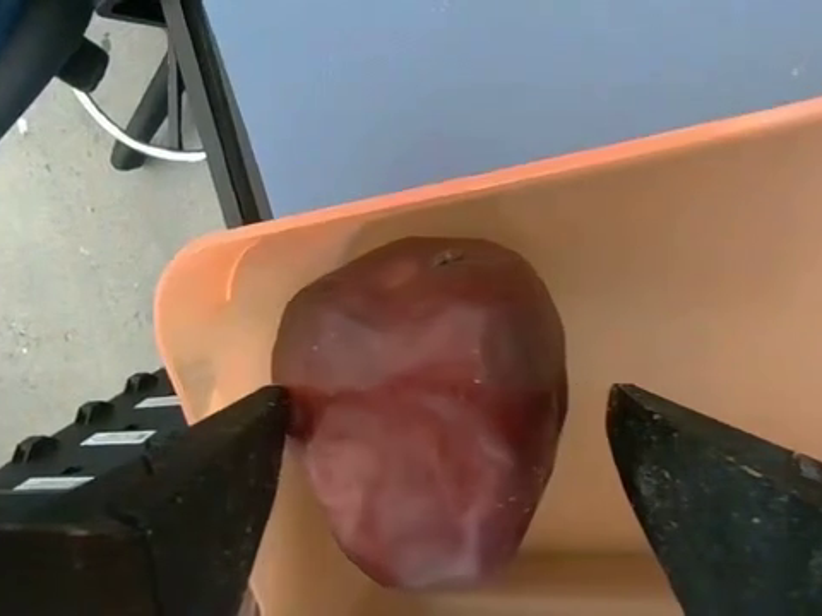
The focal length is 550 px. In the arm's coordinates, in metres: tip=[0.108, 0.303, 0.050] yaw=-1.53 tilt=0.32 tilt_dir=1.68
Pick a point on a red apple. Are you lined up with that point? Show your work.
Red apple: pixel (423, 426)
Going straight down, the gripper lands at: (444, 403)
Error right in the picture: about 0.000 m
Error up in the picture: about 0.006 m (as if seen from straight overhead; perspective puts the point's pixel below the landing spot)
Picture right, in the arm's axes = (cos(yaw), sin(yaw)) = (cos(-1.53), sin(-1.53)) = (0.041, -0.999)
Picture up, in the arm's axes = (-sin(yaw), cos(yaw)) = (0.999, 0.041)
Move = error right * picture right + error up * picture up = 0.000 * (0.041, -0.999) + 0.006 * (0.999, 0.041) = (0.006, 0.000) m
New position = tip + move = (0.108, 0.303) + (0.006, 0.000) = (0.114, 0.303) m
Length of the move = sqrt(0.006^2 + 0.000^2) = 0.006 m
Lined up (within 0.02 m)? 0.006 < 0.02, so yes
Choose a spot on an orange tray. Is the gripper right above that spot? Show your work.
Orange tray: pixel (732, 257)
Going straight down, the gripper lands at: (444, 403)
Error right in the picture: about 0.059 m
Error up in the picture: about 0.021 m
Picture right, in the arm's axes = (cos(yaw), sin(yaw)) = (cos(-1.53), sin(-1.53)) = (0.041, -0.999)
Picture up, in the arm's axes = (-sin(yaw), cos(yaw)) = (0.999, 0.041)
Move = error right * picture right + error up * picture up = 0.059 * (0.041, -0.999) + 0.021 * (0.999, 0.041) = (0.023, -0.058) m
New position = tip + move = (0.108, 0.303) + (0.023, -0.058) = (0.131, 0.245) m
Length of the move = sqrt(0.023^2 + (-0.058)^2) = 0.062 m
Lined up (within 0.02 m)? 0.062 >= 0.02, so no
